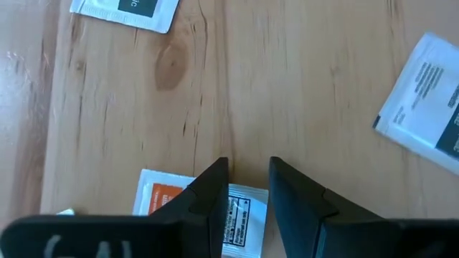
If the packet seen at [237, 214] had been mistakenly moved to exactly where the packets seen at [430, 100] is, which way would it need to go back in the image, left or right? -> left
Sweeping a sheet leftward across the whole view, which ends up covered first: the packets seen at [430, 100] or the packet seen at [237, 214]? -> the packets
